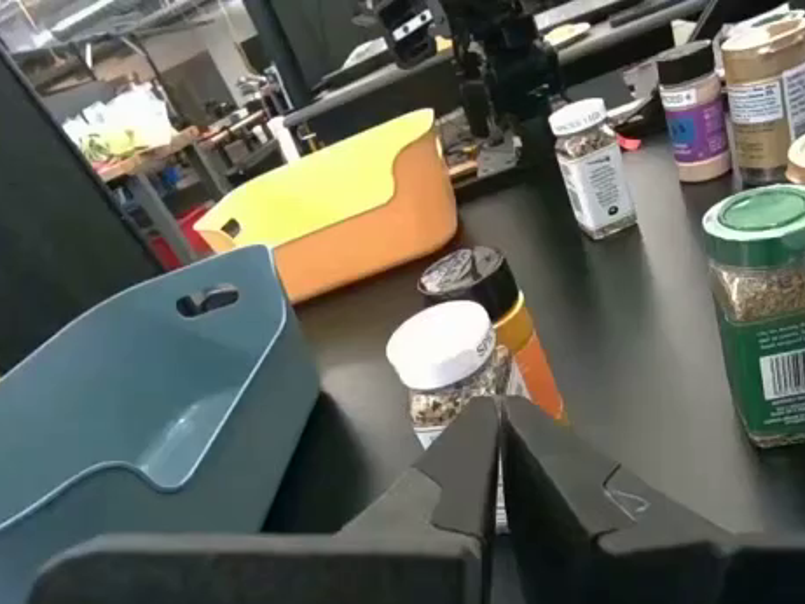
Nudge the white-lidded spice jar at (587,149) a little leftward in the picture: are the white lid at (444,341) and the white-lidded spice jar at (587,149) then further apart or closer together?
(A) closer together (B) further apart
(A) closer together
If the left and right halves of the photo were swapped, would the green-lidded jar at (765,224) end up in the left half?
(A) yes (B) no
(A) yes
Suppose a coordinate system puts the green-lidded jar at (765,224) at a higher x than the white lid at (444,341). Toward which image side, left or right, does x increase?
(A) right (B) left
(A) right
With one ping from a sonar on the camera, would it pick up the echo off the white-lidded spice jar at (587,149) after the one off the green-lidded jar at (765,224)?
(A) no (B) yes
(B) yes
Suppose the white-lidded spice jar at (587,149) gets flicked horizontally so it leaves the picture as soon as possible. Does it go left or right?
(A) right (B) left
(A) right
